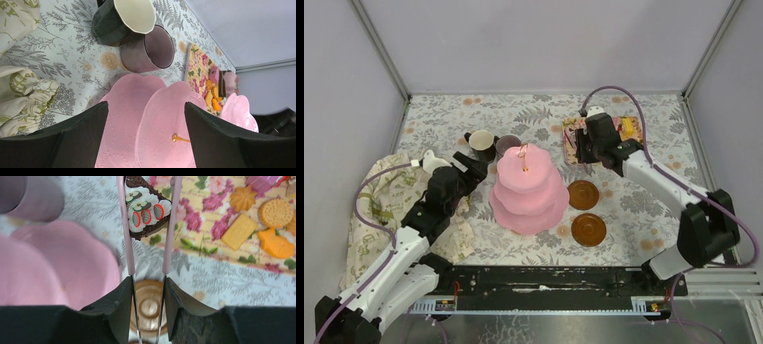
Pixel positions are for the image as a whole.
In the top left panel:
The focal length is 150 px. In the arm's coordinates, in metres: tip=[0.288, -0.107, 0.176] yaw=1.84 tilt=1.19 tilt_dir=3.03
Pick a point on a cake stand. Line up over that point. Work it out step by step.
Cake stand: pixel (164, 115)
Where the gripper would land: (85, 107)
Gap right in the picture ≈ 0.094 m
Gap up in the picture ≈ -0.013 m
Picture right, in the arm's axes = (cos(yaw), sin(yaw)) = (cos(1.84), sin(1.84)) = (-0.266, 0.964)
Picture up, in the arm's axes = (-sin(yaw), cos(yaw)) = (-0.964, -0.266)
Move = gap right × picture right + gap up × picture up = 0.094 × (-0.266, 0.964) + (-0.013) × (-0.964, -0.266) = (-0.012, 0.094) m
Goal = tip + move = (0.288, -0.107) + (-0.012, 0.094) = (0.276, -0.013) m
Length of the move = √((-0.012)² + 0.094²) = 0.095 m
Lined up before moving (within 0.02 m)? 0.095 ≥ 0.02, so no
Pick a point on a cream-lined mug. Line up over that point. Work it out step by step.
Cream-lined mug: pixel (115, 24)
Where the gripper would land: (85, 107)
Gap right in the picture ≈ 0.003 m
Gap up in the picture ≈ 0.123 m
Picture right, in the arm's axes = (cos(yaw), sin(yaw)) = (cos(1.84), sin(1.84)) = (-0.266, 0.964)
Picture up, in the arm's axes = (-sin(yaw), cos(yaw)) = (-0.964, -0.266)
Move = gap right × picture right + gap up × picture up = 0.003 × (-0.266, 0.964) + 0.123 × (-0.964, -0.266) = (-0.119, -0.030) m
Goal = tip + move = (0.288, -0.107) + (-0.119, -0.030) = (0.169, -0.137) m
Length of the move = √((-0.119)² + (-0.030)²) = 0.123 m
Lined up before moving (within 0.02 m)? 0.123 ≥ 0.02, so no
